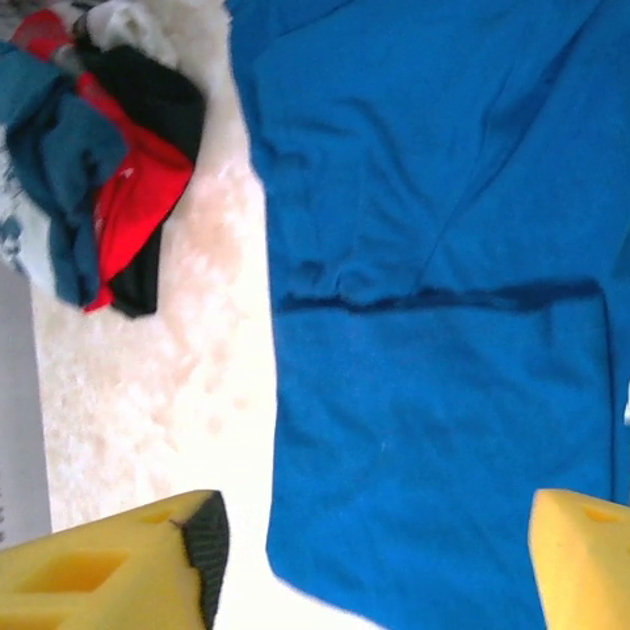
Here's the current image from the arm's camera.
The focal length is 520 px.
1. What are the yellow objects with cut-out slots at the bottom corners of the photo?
They are the fingers of the gripper.
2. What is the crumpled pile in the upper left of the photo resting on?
It is resting on a pale, mottled surface.
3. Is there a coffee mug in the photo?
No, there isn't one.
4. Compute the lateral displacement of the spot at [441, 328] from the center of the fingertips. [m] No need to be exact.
0.04 m right
